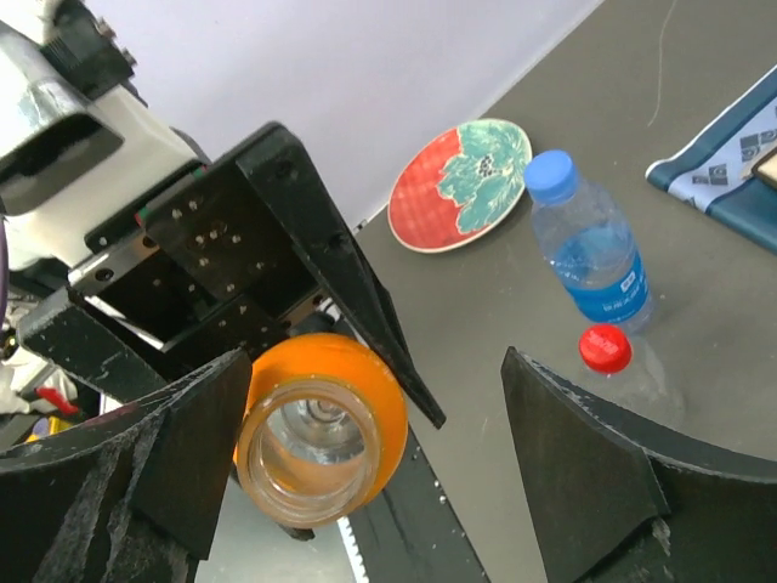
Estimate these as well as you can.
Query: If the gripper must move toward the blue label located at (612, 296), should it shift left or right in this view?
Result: Right
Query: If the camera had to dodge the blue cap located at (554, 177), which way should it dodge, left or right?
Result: Left
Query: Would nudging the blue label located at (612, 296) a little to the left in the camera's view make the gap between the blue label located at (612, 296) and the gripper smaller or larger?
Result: Smaller
